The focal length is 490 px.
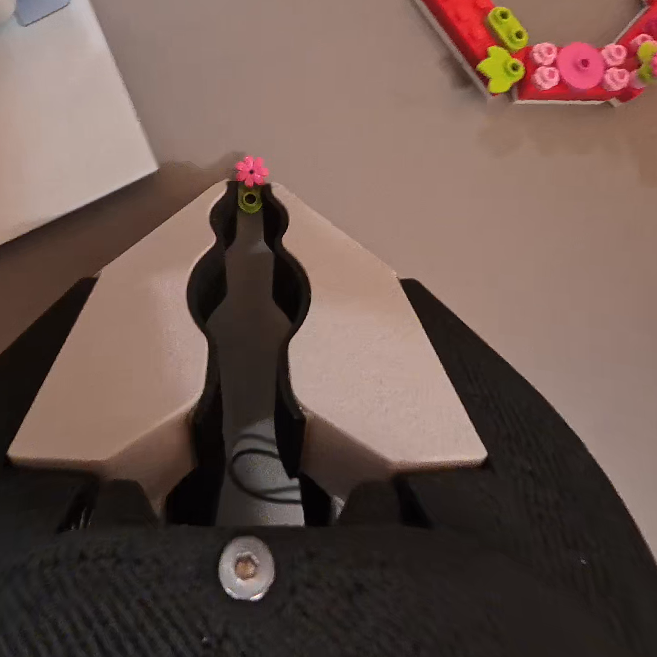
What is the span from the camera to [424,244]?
16.4 centimetres

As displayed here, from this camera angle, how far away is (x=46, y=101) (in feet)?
0.414

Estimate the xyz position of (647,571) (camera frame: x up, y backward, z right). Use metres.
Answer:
(-0.025, -0.066, 0.034)

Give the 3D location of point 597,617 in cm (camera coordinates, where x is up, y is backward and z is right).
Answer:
(-2.8, -6.2, 2.6)

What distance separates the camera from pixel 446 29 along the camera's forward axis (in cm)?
15.6

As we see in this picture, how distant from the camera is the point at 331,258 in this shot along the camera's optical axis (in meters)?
0.102

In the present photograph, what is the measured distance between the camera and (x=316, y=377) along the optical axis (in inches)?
3.12

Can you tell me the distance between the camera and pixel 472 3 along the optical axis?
15.3cm

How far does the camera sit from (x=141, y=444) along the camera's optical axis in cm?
6.8

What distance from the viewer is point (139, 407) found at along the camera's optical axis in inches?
2.81

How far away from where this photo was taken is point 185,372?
77 millimetres
